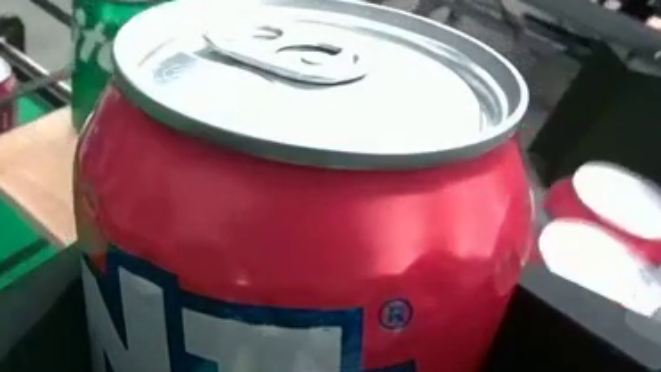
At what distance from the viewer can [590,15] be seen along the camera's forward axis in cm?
251.4

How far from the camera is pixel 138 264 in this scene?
6.6 centimetres

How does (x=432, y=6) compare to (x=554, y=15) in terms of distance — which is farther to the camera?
(x=432, y=6)

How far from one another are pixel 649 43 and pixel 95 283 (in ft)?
8.49

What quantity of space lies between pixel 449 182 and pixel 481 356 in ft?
0.10

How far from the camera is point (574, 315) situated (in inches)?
3.13

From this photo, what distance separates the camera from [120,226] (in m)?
0.07

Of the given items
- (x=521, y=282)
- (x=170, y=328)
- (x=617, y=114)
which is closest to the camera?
(x=170, y=328)

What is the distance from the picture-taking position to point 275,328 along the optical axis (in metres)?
0.07

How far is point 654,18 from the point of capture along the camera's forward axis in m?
2.56

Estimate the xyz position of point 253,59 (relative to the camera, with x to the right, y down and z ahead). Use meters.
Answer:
(-0.011, -0.017, 0.077)

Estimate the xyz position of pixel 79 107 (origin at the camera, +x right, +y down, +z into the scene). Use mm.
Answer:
(-184, -57, 399)

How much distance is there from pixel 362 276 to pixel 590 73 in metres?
2.42

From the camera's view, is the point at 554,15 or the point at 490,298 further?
the point at 554,15

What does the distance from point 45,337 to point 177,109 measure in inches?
1.42

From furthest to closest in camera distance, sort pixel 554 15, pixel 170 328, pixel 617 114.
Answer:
pixel 554 15
pixel 617 114
pixel 170 328

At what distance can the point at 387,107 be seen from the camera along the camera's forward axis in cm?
7.3

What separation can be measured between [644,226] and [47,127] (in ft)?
1.27

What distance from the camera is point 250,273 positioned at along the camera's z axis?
0.06 metres

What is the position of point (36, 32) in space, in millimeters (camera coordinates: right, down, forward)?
(-1163, -608, 2122)

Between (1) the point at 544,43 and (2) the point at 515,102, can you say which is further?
(1) the point at 544,43

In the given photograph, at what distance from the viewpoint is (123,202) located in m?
0.07
